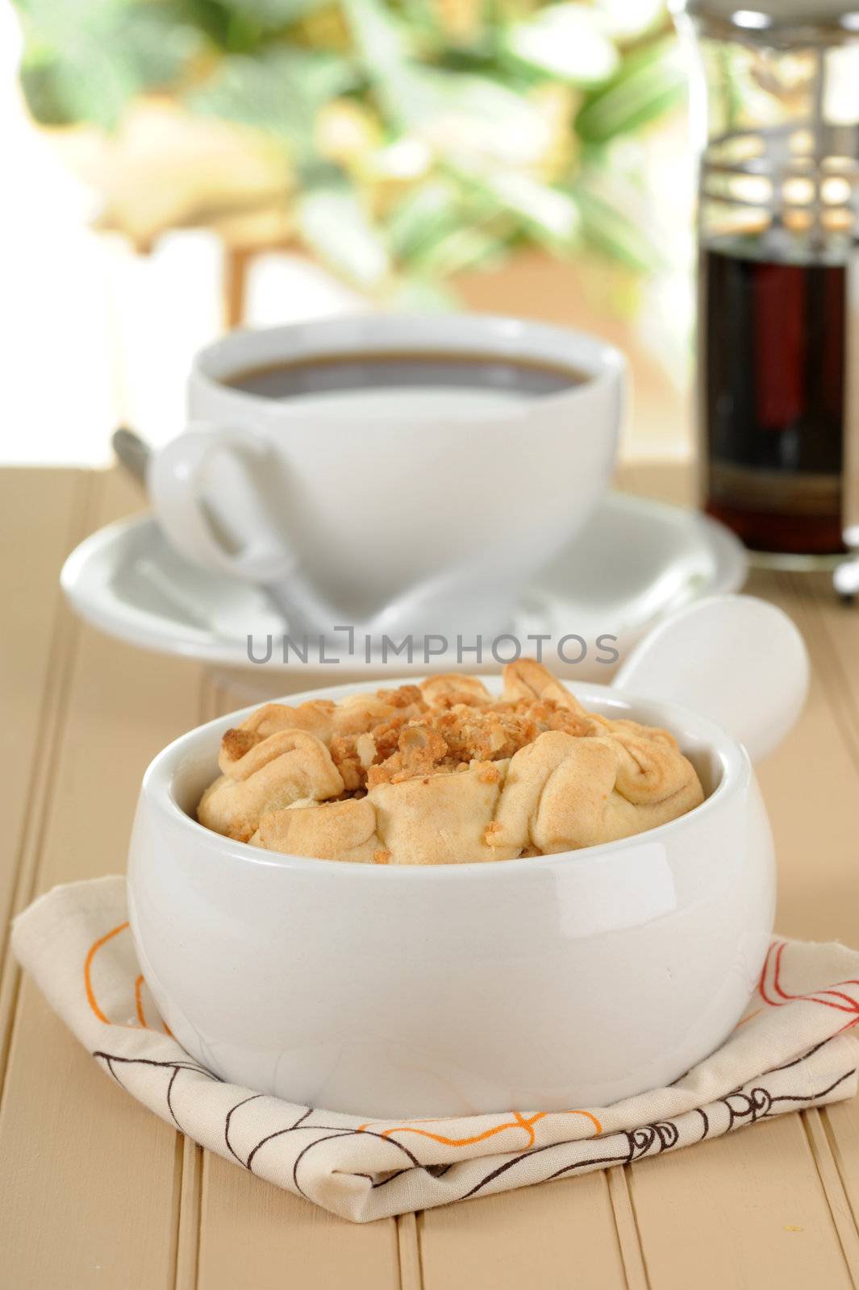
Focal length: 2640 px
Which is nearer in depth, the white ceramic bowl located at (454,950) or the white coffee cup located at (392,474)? The white ceramic bowl
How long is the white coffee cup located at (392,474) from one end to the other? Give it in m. ~0.111m
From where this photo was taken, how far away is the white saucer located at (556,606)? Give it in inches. ~26.5in
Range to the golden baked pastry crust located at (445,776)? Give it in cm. ~44.8cm
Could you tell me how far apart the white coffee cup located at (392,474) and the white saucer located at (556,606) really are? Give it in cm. ~7.3cm
